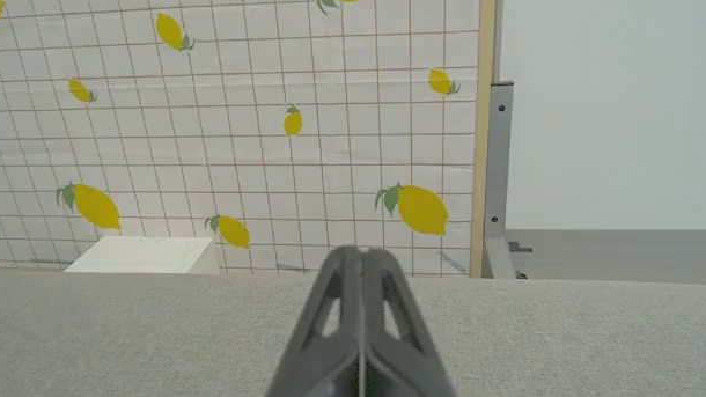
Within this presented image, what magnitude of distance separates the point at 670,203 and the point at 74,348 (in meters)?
1.044

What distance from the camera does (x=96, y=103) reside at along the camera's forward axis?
958mm

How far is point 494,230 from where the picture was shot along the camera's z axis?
1.082m

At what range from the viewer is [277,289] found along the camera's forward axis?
17.40 inches

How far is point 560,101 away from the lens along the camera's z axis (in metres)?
1.025

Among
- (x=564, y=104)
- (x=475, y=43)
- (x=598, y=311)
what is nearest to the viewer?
(x=598, y=311)

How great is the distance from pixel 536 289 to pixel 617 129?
0.706 meters

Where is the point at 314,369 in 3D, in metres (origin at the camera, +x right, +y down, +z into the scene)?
(-0.005, 0.024, 0.078)

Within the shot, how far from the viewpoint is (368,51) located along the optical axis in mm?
861

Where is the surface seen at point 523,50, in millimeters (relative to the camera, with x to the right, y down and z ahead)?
(296, -256, 1000)

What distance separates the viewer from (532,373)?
33.6 centimetres

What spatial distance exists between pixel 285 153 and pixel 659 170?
67.7 centimetres

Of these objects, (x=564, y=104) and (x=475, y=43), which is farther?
(x=564, y=104)

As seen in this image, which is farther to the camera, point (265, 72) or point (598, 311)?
point (265, 72)

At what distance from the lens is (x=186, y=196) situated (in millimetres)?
1004

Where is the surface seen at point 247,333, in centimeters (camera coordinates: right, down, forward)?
(-7.2, 9.2, 38.5)

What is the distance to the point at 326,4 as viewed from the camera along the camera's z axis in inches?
33.17

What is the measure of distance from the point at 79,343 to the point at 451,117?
64.2 centimetres

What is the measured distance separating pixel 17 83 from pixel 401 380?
1081 millimetres

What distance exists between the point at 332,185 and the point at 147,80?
34.8 cm

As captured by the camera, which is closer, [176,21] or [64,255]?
[176,21]

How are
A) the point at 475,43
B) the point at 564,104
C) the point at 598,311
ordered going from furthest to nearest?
the point at 564,104
the point at 475,43
the point at 598,311

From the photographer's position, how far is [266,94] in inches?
35.76
